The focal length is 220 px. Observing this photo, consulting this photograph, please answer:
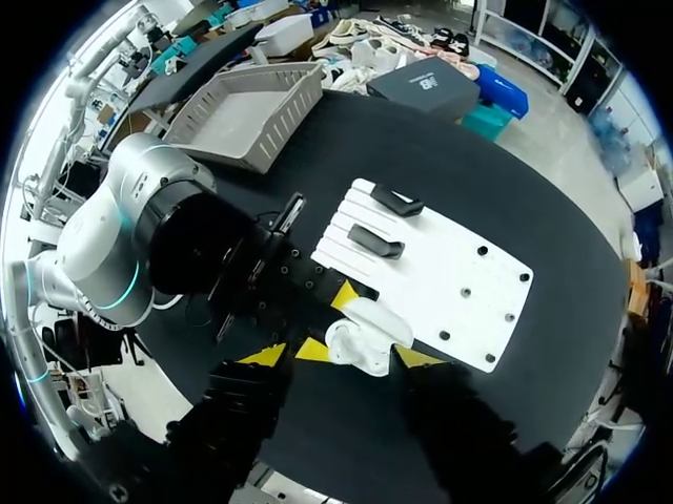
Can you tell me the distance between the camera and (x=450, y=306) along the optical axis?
0.252m

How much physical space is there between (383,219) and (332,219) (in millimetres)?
68

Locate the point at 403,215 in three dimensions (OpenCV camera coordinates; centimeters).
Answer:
(7.9, -6.1, 26.9)

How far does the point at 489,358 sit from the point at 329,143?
0.403m

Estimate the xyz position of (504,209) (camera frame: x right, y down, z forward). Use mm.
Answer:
(245, -82, 260)

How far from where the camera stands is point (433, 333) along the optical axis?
0.825ft

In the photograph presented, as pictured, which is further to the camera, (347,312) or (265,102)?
(265,102)

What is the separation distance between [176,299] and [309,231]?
0.301m

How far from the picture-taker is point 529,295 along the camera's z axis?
9.25 inches

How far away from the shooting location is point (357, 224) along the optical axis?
0.264 m

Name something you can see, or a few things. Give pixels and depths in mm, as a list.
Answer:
- white plate (463, 275): 254 mm

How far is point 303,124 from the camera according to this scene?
34.7cm

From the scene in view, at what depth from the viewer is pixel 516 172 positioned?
0.262 m

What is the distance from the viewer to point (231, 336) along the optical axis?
309 millimetres

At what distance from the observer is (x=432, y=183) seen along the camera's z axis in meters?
0.287

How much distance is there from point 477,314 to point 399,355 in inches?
7.77

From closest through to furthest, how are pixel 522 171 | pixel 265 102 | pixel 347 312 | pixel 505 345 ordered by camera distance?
1. pixel 347 312
2. pixel 505 345
3. pixel 522 171
4. pixel 265 102

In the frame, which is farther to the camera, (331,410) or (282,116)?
(282,116)
